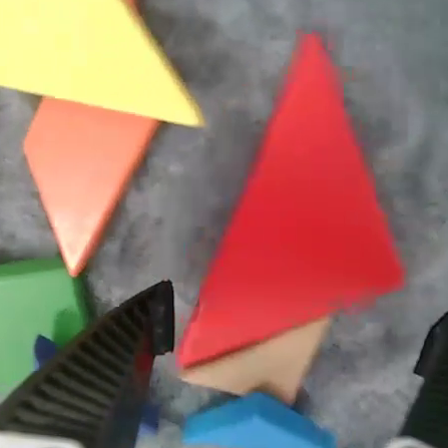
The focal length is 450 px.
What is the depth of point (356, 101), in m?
0.11
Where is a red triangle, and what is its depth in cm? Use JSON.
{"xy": [299, 216], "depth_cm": 11.5}
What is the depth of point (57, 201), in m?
0.11
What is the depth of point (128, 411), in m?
0.09
